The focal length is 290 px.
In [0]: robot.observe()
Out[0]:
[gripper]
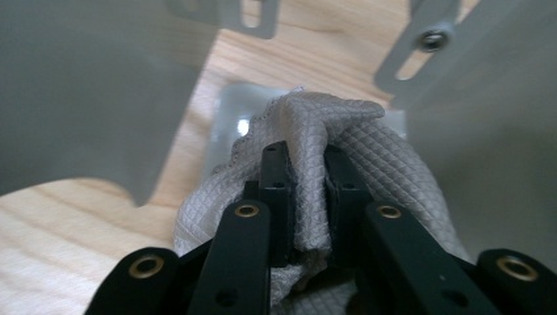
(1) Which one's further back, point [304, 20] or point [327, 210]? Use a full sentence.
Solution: Between point [327, 210] and point [304, 20], the one that lies farther from the camera is point [304, 20].
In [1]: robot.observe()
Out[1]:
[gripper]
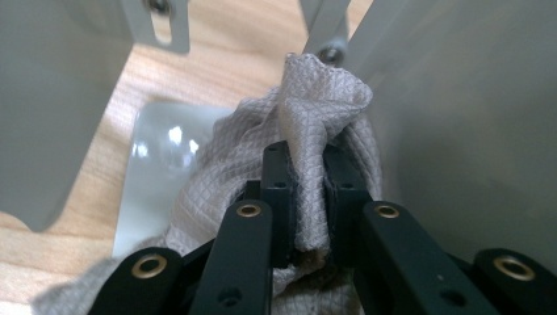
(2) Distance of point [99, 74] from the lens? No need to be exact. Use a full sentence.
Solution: The distance between the camera and point [99, 74] comes out to 0.13 m.
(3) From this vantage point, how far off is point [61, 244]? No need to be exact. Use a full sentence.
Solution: The estimated depth of point [61, 244] from the camera is 0.10 m.
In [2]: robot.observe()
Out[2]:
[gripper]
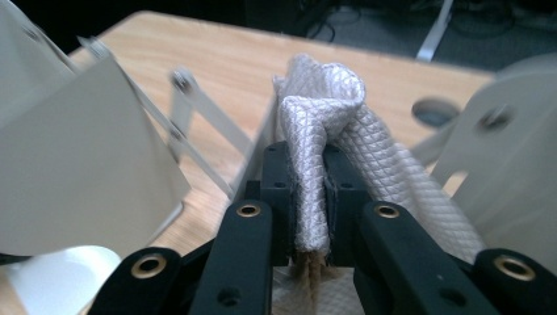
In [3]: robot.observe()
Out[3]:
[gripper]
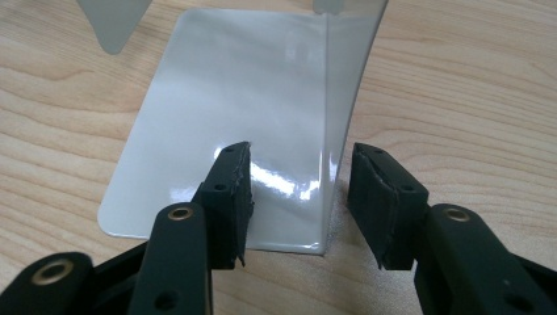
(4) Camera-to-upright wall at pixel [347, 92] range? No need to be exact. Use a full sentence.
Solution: The upright wall at pixel [347, 92] appears at a camera distance of 0.14 m.
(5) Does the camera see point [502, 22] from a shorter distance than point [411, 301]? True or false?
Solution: false
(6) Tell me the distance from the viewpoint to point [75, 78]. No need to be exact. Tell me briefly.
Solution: The camera is separated from point [75, 78] by 0.15 m.
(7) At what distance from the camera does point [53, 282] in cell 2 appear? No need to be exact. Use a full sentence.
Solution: In camera coordinates, point [53, 282] in cell 2 has a depth of 0.23 m.
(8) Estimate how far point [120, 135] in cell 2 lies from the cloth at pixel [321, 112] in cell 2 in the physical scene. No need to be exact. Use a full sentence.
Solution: The cloth at pixel [321, 112] in cell 2 and point [120, 135] in cell 2 are 0.13 m apart.
